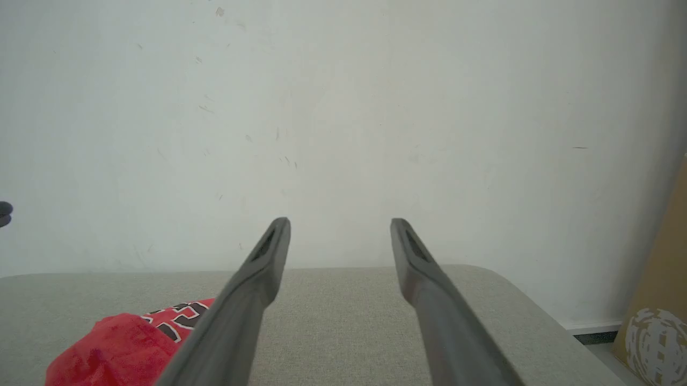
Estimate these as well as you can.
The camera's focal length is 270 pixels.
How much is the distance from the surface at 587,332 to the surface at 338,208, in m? Approx. 0.74 m.
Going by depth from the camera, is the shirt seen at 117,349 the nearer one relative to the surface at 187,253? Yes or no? Yes.
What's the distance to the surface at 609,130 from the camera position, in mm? Approx. 546 mm.
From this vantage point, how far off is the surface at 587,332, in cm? Approx. 67 cm.
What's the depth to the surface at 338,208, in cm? Approx. 61 cm.
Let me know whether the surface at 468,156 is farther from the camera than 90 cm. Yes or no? No.
